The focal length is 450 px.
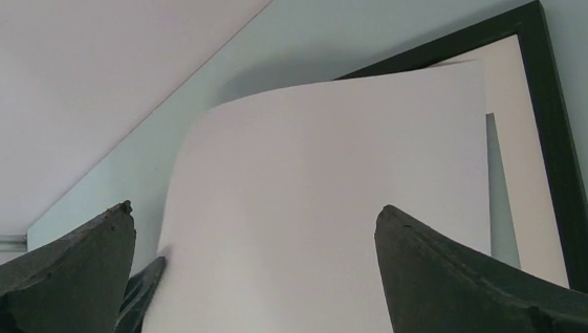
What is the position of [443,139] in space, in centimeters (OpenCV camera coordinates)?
(11.4, -2.1, 35.6)

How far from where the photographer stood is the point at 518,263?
0.313 metres

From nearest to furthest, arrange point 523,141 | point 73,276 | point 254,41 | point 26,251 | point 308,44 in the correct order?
point 73,276 < point 523,141 < point 308,44 < point 254,41 < point 26,251

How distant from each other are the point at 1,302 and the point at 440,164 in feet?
1.077

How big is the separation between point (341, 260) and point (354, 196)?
58 mm

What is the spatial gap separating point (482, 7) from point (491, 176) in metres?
0.129

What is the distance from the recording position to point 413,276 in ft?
0.379

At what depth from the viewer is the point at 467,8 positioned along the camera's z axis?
358 mm

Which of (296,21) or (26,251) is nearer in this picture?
(296,21)

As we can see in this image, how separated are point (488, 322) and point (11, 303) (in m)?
0.081

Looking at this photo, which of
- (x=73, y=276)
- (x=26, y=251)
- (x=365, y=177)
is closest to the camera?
(x=73, y=276)

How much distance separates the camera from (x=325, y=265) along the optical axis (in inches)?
16.27

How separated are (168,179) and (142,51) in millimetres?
168

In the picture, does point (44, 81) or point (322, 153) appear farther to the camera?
point (44, 81)

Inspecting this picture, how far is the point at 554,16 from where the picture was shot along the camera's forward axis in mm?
318

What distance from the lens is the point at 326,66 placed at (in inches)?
17.37

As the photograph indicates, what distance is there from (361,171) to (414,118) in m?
0.064

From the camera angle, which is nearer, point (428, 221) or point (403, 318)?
point (403, 318)

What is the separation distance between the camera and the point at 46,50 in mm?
488

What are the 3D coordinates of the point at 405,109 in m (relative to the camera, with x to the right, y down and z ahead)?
(0.091, -0.047, 0.381)

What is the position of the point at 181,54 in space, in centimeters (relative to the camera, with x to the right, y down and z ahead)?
(-14.1, -14.0, 55.7)

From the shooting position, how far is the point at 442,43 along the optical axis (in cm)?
36.4

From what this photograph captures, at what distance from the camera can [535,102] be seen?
1.037ft
